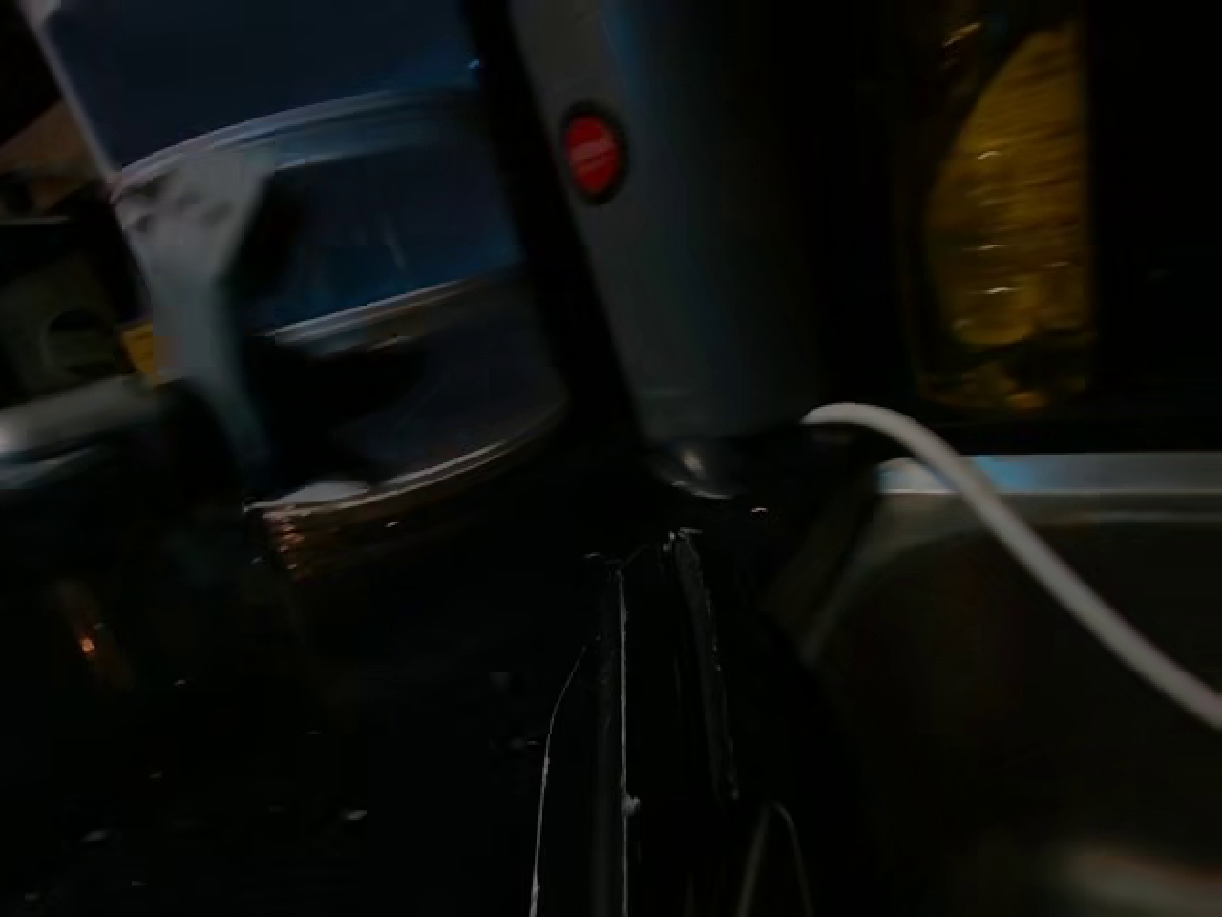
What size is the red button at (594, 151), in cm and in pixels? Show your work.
Actual size ≈ 3.6 cm
Edge pixels: (594, 115), (594, 195)
Size in the image = 195 − 115 = 80 px
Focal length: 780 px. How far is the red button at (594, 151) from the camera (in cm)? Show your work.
Distance = focal length × actual size ÷ size in the image = 780 × 3.6 ÷ 80 = 35.1 cm
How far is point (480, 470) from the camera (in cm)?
45.3
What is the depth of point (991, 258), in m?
0.360
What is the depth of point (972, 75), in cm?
33.8
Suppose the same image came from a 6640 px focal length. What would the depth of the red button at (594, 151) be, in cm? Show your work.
Distance = focal length × actual size ÷ size in the image = 6640 × 3.6 ÷ 80 = 298.8 cm
